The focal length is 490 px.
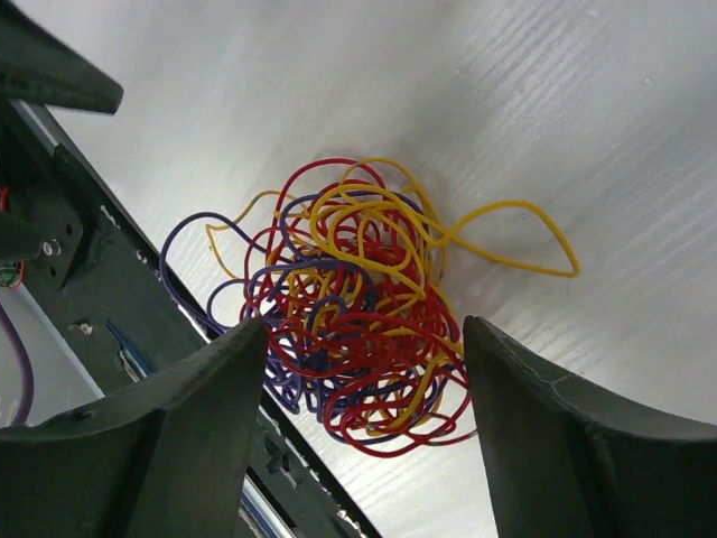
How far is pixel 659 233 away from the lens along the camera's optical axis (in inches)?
5.68

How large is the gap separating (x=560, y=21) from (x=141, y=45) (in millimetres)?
189

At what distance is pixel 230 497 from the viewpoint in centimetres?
11.0

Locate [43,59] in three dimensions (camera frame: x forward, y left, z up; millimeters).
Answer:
(120, 78, 51)

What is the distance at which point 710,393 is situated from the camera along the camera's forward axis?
0.149 m

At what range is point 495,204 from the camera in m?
0.167

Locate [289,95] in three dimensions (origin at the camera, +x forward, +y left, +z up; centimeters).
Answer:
(19.7, 2.8, 7.0)

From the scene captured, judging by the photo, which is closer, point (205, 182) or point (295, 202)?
point (295, 202)

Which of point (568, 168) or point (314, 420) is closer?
point (568, 168)

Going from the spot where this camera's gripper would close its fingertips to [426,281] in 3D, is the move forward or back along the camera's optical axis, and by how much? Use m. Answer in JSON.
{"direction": "forward", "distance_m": 0.020}

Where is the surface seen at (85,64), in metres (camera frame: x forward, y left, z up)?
(0.132, 0.074, 0.056)

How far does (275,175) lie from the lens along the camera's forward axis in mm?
212

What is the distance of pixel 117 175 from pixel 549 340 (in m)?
0.235

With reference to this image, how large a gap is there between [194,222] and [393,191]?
114mm

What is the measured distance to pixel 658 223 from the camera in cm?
14.4

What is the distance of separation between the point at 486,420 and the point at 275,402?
0.153 meters

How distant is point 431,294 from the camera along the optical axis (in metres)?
0.169

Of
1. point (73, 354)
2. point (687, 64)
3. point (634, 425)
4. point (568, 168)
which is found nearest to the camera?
point (634, 425)

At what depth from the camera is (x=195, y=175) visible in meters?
0.236

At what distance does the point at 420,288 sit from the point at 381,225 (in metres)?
0.030

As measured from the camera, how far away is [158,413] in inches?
3.03

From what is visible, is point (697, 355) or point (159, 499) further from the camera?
point (697, 355)

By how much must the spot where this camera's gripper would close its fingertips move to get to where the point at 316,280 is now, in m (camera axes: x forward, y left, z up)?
(0.021, 0.016, 0.013)

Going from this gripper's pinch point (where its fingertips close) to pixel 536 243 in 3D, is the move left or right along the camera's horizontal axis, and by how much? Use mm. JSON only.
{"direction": "right", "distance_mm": 59}

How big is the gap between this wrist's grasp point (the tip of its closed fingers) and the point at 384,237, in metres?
0.042

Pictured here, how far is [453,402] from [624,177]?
0.106 meters

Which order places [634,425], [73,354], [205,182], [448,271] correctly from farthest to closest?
[73,354] → [205,182] → [448,271] → [634,425]
